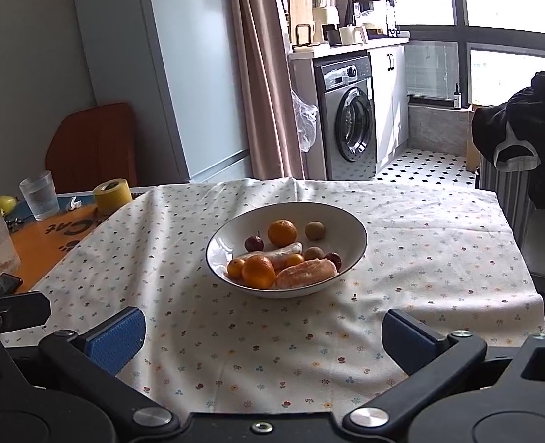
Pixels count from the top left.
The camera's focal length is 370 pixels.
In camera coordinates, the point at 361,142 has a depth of 7.0 feet.
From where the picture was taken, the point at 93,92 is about 4.5 feet away.
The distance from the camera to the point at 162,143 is 4.0 feet.
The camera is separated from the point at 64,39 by 4.0 feet.
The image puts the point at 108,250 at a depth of 1.9 feet.
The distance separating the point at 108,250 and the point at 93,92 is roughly 3.7 feet.
